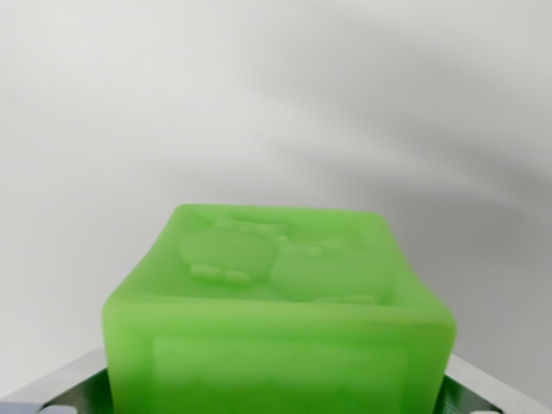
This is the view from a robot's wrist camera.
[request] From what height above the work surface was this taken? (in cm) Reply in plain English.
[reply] The lens's height over the work surface is 23.7 cm.
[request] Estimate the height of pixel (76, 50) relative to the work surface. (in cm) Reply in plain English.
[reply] Measured up from the work surface, pixel (76, 50) is at 0.0 cm.
